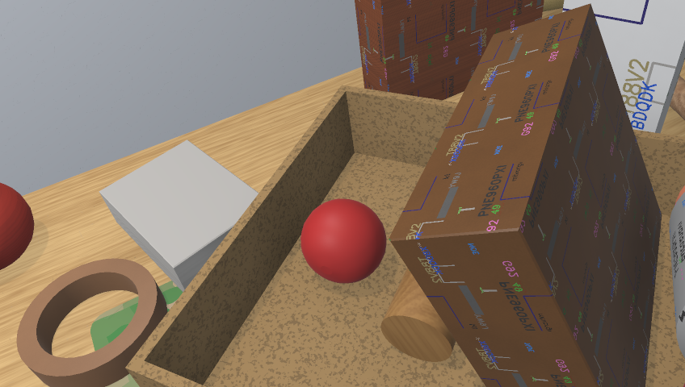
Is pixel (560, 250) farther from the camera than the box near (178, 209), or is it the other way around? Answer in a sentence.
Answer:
Given pixel (560, 250) and the box near (178, 209), the farther one from the lens is the box near (178, 209).
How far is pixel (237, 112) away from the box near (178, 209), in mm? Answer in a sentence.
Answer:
The actual distance between pixel (237, 112) and the box near (178, 209) is close to 352 mm.
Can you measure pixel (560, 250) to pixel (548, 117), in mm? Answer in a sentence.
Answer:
The distance from pixel (560, 250) to pixel (548, 117) is 64 mm.
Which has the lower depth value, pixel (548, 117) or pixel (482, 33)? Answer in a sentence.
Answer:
Comparing how far pixel (548, 117) and pixel (482, 33) are from the camera, the nearer is pixel (548, 117).
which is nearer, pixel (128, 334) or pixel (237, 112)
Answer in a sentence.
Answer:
Looking at pixel (128, 334) and pixel (237, 112), the camera sits closer to pixel (128, 334).
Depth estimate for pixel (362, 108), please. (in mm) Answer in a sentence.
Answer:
The distance from the camera to pixel (362, 108) comes out to 513 mm.
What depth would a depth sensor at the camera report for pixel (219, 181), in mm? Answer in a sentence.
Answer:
The z-distance from the camera to pixel (219, 181) is 491 mm.
